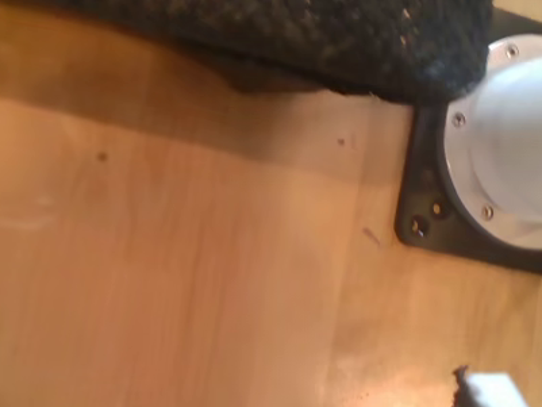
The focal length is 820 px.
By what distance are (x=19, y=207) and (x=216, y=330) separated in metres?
0.116

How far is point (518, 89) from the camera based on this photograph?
0.440 meters

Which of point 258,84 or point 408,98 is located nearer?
point 408,98

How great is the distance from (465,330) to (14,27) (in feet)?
0.958

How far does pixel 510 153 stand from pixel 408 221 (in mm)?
65

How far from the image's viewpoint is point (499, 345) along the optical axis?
482mm

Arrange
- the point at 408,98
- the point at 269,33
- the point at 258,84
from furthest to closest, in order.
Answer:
the point at 258,84, the point at 408,98, the point at 269,33

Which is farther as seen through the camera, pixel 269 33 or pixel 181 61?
pixel 181 61

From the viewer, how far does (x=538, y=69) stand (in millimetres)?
446

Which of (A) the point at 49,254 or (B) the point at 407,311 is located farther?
(B) the point at 407,311

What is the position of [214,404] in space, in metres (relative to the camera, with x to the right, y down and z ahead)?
(-0.029, 0.101, 0.419)

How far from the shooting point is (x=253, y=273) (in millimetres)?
429

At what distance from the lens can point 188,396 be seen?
1.360 feet

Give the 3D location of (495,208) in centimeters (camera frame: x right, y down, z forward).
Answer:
(12.2, 0.3, 45.8)

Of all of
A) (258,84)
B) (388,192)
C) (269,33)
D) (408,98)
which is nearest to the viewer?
(269,33)

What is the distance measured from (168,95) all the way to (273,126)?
59 millimetres

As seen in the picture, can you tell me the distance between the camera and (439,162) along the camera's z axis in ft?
1.506

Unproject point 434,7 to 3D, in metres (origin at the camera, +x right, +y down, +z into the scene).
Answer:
(0.072, -0.086, 0.366)

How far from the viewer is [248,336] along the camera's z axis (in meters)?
0.426

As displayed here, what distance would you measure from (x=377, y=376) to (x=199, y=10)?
0.748 feet

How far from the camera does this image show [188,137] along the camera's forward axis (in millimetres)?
417

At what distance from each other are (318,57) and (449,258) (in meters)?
0.173

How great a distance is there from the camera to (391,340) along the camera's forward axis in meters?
0.457
